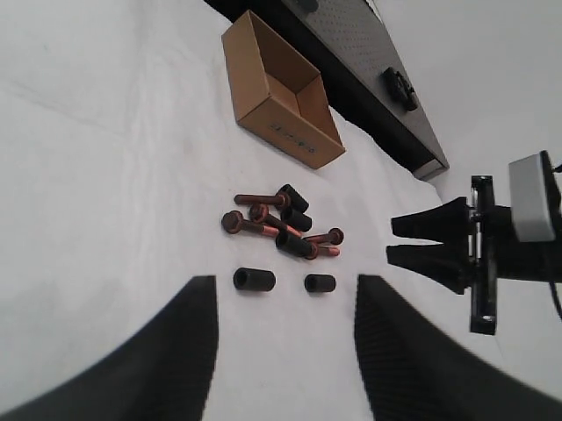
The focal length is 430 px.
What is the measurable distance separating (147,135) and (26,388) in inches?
7.66

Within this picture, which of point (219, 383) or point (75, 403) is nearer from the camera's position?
point (75, 403)

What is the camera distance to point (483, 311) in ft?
1.032

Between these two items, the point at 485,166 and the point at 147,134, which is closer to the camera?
the point at 147,134

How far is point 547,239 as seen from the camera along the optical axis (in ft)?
0.900

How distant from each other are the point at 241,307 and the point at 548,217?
21.4cm

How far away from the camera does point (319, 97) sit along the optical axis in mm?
589

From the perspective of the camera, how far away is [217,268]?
0.328m

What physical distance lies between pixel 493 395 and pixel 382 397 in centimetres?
3.5

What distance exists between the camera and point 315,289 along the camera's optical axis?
404 millimetres

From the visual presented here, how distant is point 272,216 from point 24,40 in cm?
23.3

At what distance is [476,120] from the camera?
95.3 cm

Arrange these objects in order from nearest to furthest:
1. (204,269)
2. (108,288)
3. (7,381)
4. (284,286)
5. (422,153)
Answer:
(7,381) → (108,288) → (204,269) → (284,286) → (422,153)

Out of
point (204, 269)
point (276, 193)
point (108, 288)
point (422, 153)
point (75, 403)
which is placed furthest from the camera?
point (422, 153)

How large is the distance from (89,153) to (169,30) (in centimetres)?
20.4

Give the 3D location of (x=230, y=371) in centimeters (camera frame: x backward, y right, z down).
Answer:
(-29.1, -3.4, 12.0)

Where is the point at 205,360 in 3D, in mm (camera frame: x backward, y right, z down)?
(-103, -18, 40)

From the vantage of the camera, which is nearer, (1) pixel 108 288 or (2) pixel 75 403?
(2) pixel 75 403

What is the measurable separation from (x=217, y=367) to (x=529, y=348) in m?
0.680

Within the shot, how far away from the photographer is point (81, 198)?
0.875ft

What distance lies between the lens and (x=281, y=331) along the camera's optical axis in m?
0.349

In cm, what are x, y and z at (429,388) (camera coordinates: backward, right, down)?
(-6.7, 2.3, 3.0)

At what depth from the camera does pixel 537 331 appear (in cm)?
75.4
